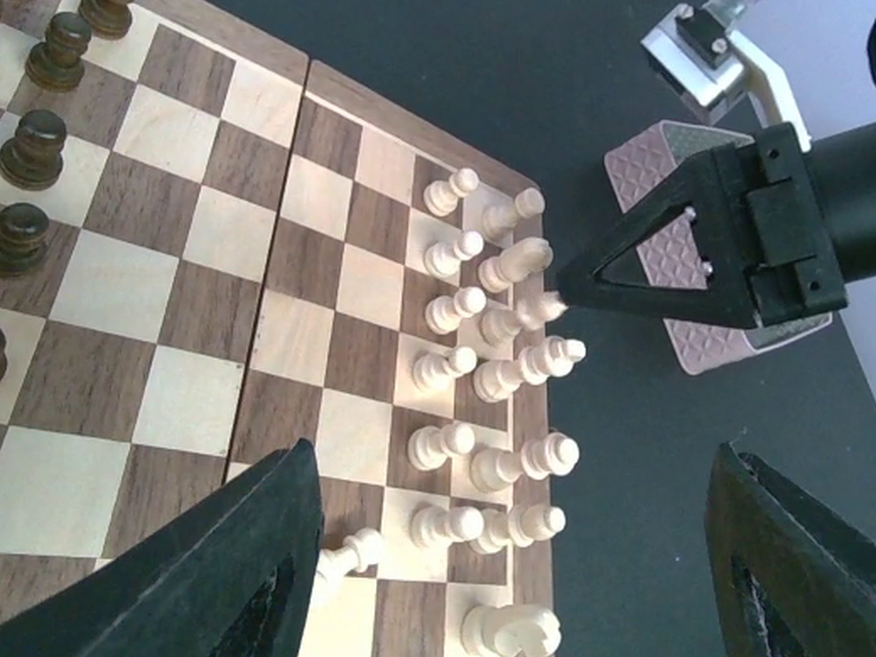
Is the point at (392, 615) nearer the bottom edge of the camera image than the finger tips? yes
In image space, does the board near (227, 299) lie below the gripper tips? no
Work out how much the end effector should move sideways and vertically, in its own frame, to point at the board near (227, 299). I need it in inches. left: 3.9 in, down: 1.5 in
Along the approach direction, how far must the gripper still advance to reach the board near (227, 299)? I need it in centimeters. approx. 12.3 cm
